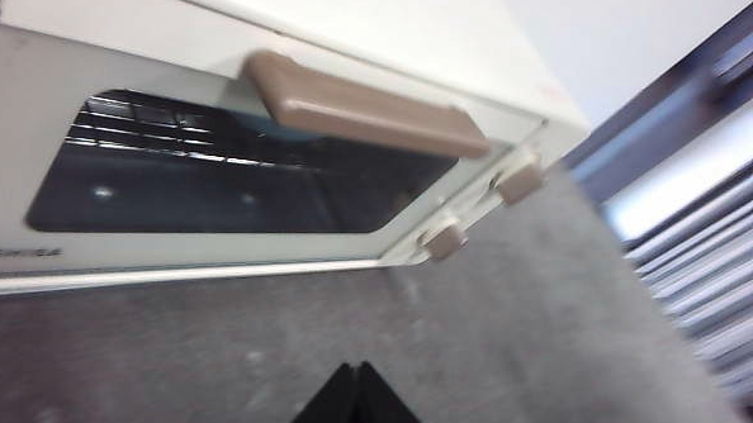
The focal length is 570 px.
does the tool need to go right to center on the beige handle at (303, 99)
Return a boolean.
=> false
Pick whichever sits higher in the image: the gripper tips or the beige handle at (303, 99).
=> the beige handle at (303, 99)
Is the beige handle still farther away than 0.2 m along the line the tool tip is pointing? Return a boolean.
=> false
